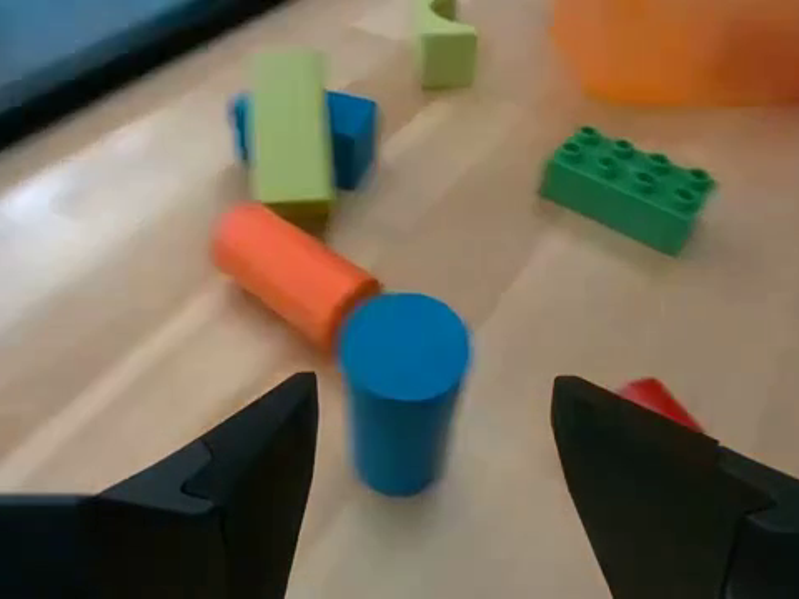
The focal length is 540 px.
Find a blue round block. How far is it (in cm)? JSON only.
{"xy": [403, 335], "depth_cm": 12.1}
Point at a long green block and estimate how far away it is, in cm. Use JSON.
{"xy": [618, 183], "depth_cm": 22.2}
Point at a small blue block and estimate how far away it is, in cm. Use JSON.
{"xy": [355, 110], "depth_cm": 23.5}
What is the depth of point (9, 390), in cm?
18.2
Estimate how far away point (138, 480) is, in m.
0.063
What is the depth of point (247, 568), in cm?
6.5
